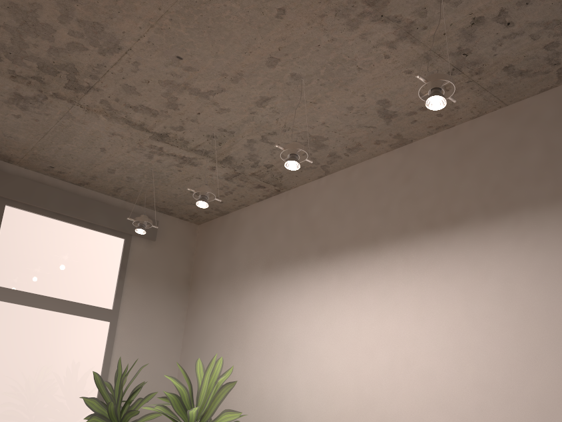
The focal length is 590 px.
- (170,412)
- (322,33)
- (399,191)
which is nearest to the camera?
(322,33)

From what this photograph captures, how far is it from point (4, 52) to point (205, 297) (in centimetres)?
244

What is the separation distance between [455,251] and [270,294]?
154 centimetres

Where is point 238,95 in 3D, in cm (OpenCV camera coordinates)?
(-22, -60, 318)

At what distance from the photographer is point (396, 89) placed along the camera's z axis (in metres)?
2.97

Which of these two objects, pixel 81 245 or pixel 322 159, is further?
pixel 81 245

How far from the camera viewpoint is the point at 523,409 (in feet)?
7.94

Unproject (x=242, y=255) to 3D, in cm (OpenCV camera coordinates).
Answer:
(-30, 35, 456)

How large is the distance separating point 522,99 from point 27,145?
3.10m

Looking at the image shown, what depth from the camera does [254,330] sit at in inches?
163

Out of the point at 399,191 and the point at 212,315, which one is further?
the point at 212,315

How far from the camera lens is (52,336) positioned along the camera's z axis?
428 centimetres

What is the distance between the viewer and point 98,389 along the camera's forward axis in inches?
157

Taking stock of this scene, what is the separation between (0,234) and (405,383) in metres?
3.03

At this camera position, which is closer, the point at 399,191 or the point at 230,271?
the point at 399,191

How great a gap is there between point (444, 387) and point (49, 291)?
298 centimetres

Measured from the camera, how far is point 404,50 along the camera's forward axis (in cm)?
269

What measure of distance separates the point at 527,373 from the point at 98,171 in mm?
3200

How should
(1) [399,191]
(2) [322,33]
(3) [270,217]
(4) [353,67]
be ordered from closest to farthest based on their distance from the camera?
(2) [322,33] < (4) [353,67] < (1) [399,191] < (3) [270,217]

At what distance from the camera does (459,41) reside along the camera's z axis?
2593 millimetres

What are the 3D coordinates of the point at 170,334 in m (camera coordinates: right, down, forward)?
(-0.93, 1.03, 4.88)

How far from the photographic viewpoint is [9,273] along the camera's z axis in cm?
421

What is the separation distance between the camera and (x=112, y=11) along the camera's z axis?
8.75 feet
